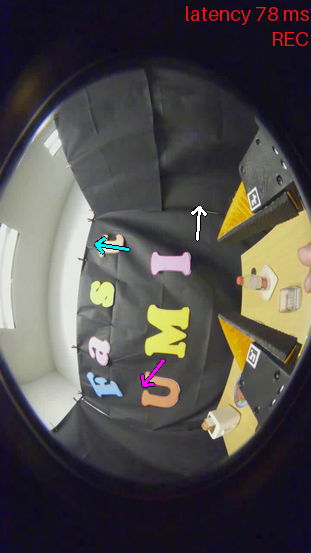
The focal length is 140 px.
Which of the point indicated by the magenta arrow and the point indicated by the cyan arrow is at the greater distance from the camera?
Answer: the point indicated by the cyan arrow
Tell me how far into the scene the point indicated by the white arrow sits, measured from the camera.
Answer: 922 mm
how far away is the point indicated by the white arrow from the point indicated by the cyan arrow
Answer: 1020 mm
